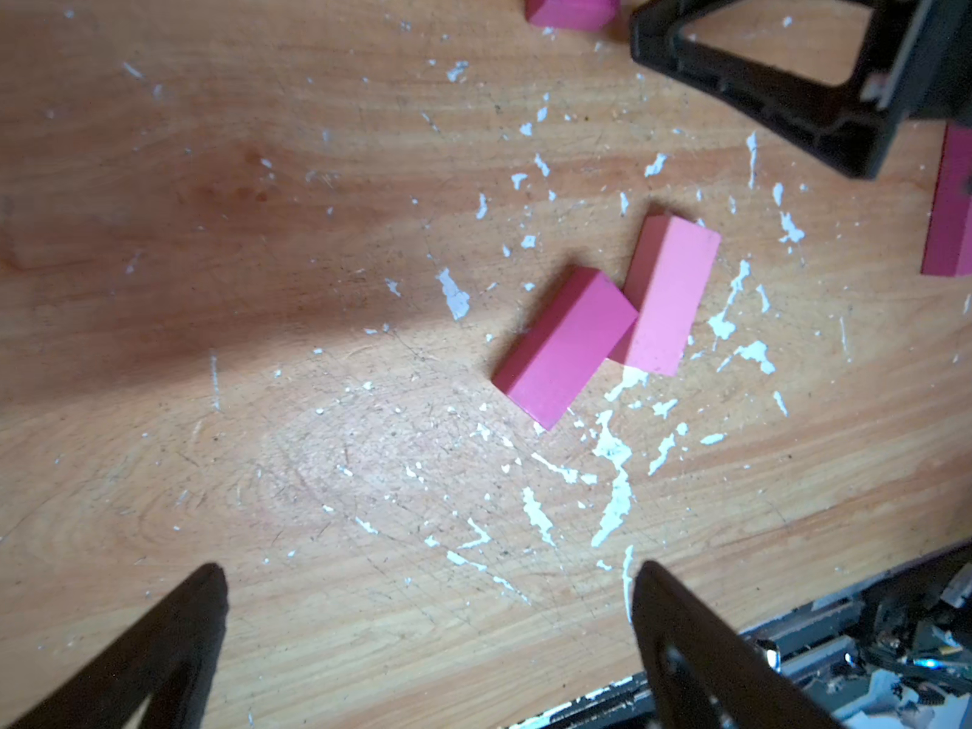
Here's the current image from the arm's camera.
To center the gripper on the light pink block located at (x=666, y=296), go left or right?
Relative to my fingers, the light pink block located at (x=666, y=296) is on my right.
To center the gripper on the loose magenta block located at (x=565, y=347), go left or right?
Relative to my fingers, the loose magenta block located at (x=565, y=347) is on my right.
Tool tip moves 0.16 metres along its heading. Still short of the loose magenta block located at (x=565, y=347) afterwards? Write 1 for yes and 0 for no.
0
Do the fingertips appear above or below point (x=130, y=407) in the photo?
In the photo, the fingertips are below point (x=130, y=407).
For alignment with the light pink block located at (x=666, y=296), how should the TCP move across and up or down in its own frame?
To center the light pink block located at (x=666, y=296) on the tool axis, the gripper moves 9.9 centimetres right and 3.1 centimetres up.
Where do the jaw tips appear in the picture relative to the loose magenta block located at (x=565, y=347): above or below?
The jaw tips appear below the loose magenta block located at (x=565, y=347) in the picture.
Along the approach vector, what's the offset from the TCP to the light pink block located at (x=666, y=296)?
The fingertips would come level with the light pink block located at (x=666, y=296) after a forward move of 10.0 centimetres.
